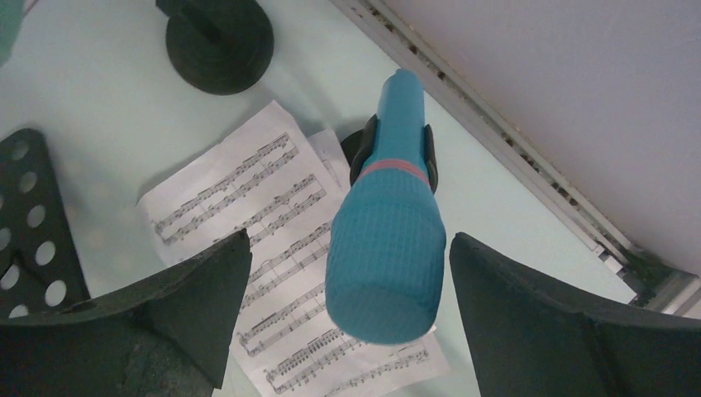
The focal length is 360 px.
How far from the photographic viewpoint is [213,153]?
15.28 inches

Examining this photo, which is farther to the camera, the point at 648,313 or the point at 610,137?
the point at 610,137

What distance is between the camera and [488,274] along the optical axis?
10.7 centimetres

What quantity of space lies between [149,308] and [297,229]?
1.028 ft

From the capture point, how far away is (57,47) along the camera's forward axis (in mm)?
387

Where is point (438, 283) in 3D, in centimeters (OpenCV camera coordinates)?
(2.8, 2.8, 11.7)

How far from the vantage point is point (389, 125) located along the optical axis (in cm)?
17.9

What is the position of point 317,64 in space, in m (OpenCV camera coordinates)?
(-0.038, -0.144, 0.382)

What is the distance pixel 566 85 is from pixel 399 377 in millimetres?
336

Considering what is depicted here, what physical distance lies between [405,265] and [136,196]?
385 mm

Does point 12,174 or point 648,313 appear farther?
point 12,174

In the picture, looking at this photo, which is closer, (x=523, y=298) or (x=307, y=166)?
(x=523, y=298)

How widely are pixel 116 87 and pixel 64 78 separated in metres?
0.060

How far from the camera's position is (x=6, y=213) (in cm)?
35.6

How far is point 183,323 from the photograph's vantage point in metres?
0.090

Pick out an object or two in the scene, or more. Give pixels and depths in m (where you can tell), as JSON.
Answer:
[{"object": "blue mic", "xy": [388, 240], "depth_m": 0.114}, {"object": "paper sheets", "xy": [273, 273], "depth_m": 0.395}, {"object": "black holder", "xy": [362, 153]}]

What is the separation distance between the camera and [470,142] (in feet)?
1.265

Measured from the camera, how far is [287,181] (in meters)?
0.382
